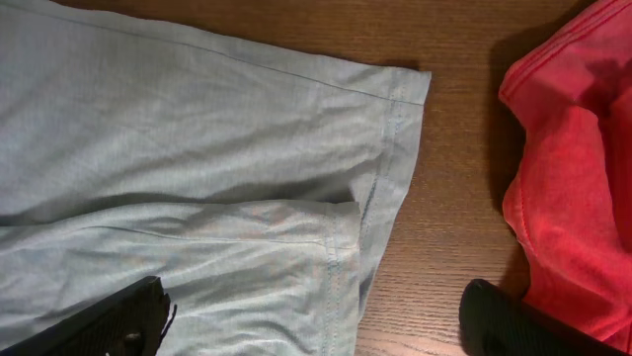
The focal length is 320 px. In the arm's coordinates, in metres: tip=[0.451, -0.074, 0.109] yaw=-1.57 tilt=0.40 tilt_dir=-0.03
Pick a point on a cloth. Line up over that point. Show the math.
Cloth: at (209, 151)
Where the gripper would land: (311, 227)
Gap right in the image ≈ -0.066 m
Gap up in the image ≈ 0.047 m
Image right, in the arm's axes = (cos(yaw), sin(yaw)) = (cos(-1.57), sin(-1.57)) = (0.001, -1.000)
Image up, in the arm's axes = (-sin(yaw), cos(yaw)) = (1.000, 0.001)
Move = gap right × image right + gap up × image up = -0.066 × (0.001, -1.000) + 0.047 × (1.000, 0.001) = (0.047, 0.066) m
New position = tip + move = (0.451, -0.074) + (0.047, 0.066) = (0.498, -0.008) m
Length of the move = √(0.047² + 0.066²) = 0.081 m
Lined up before moving (within 0.02 m)? 0.081 ≥ 0.02, so no
